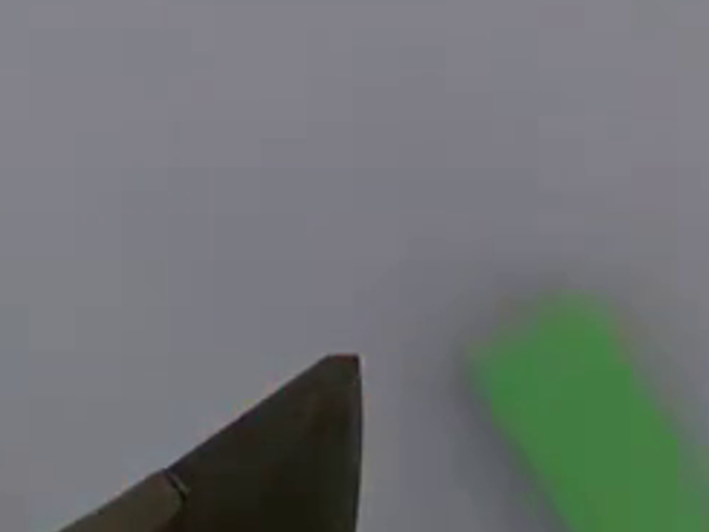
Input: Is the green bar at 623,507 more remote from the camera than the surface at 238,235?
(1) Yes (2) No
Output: (2)
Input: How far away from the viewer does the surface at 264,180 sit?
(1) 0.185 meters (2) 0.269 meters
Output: (1)
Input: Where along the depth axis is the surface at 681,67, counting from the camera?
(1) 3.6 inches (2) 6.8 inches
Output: (2)
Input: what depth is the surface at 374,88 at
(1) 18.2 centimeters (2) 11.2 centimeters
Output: (1)
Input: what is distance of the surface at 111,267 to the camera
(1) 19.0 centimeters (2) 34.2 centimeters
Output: (1)
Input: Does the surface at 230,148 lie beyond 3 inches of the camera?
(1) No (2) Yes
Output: (2)
